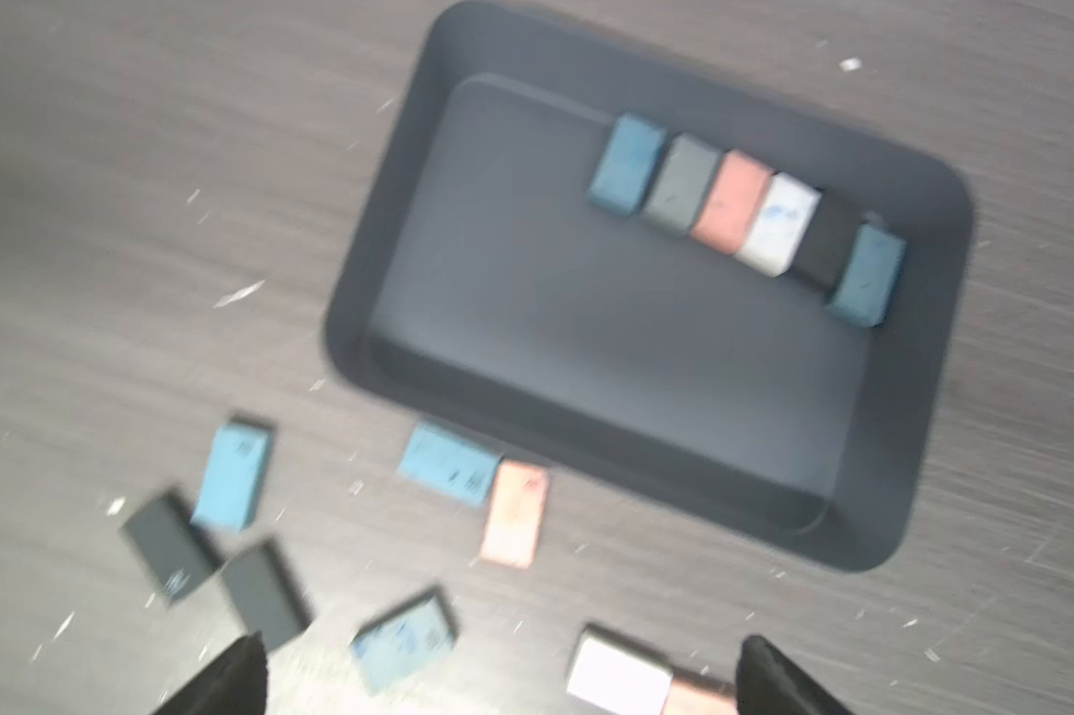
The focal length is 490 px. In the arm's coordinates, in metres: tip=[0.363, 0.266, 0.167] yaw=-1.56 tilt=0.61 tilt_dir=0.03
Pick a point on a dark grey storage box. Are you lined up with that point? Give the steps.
Dark grey storage box: pixel (366, 304)
Going straight down, the gripper lands at: (520, 538)
Error right in the image ≈ -0.079 m
Error up in the image ≈ 0.108 m
Image right, in the arm's axes = (cos(yaw), sin(yaw)) = (cos(-1.56), sin(-1.56)) = (0.011, -1.000)
Image up, in the arm's axes = (-sin(yaw), cos(yaw)) = (1.000, 0.011)
Move = error right × image right + error up × image up = -0.079 × (0.011, -1.000) + 0.108 × (1.000, 0.011) = (0.107, 0.080) m
New position = tip + move = (0.363, 0.266) + (0.107, 0.080) = (0.470, 0.346) m
Distance to move = √(0.107² + 0.080²) = 0.134 m
Lined up (within 0.02 m)? 0.134 ≥ 0.02, so no
